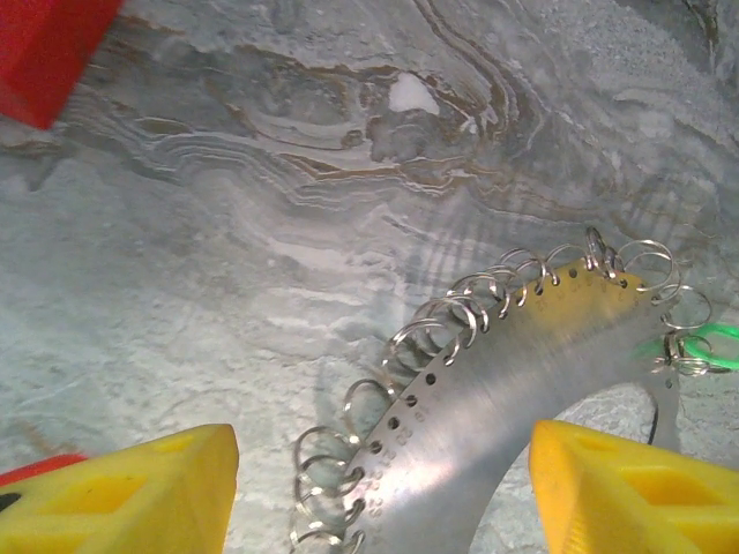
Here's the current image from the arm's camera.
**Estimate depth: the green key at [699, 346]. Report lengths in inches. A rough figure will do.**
8 in

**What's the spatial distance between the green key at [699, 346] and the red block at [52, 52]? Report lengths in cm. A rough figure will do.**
27 cm

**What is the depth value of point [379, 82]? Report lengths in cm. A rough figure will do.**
18 cm

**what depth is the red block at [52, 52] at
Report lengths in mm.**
126 mm

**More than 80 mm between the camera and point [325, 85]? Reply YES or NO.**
YES

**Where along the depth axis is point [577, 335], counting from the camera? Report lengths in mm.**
187 mm

